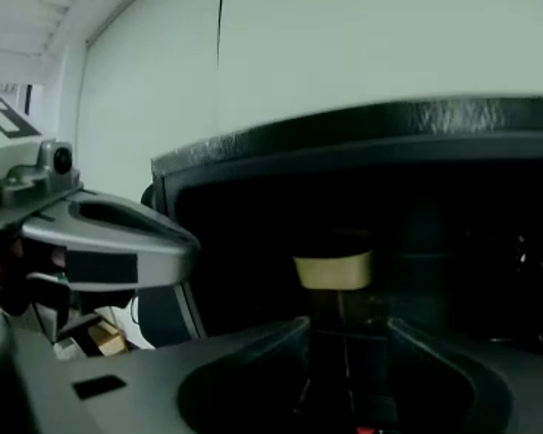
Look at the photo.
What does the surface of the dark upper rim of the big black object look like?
It looks glossy, with streaky, uneven highlights.

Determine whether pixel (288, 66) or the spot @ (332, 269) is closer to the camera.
the spot @ (332, 269)

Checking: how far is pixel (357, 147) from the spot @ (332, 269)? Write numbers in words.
nineteen centimetres

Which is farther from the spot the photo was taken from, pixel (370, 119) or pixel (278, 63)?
pixel (278, 63)

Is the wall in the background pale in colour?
Yes, the wall in the background is pale.

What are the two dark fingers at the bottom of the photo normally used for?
Gripping and picking up objects

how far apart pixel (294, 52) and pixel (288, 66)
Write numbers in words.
six centimetres

